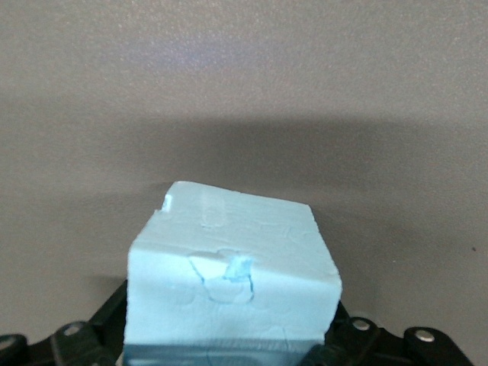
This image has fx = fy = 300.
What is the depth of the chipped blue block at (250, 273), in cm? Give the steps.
Physical span ≈ 6.1 cm
Opposite edges: (128, 273), (338, 273)
Span in the image = 338 - 128 = 210 px
Distance from the camera = focal length * physical span / span in the image = 300 * 6.1 / 210 = 8.7 cm
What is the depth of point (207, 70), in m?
0.116
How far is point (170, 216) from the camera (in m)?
0.100
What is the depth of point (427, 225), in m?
0.136
